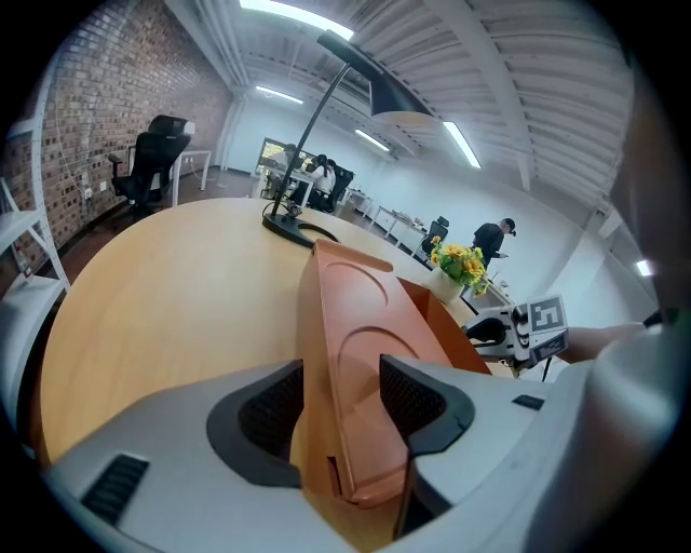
straight-line distance the lid @ (362,355) to point (419,177) (m): 5.27
